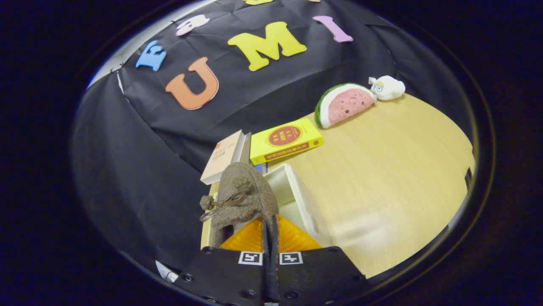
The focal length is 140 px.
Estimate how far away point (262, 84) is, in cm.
65.5
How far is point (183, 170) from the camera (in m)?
0.81
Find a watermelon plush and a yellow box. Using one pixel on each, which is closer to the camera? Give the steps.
Watermelon plush: pixel (348, 98), depth ≈ 43.8 cm
Yellow box: pixel (293, 137), depth ≈ 50.7 cm
Depths: 43.8 < 50.7
Closer to the camera: watermelon plush
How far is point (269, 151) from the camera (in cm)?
48.3
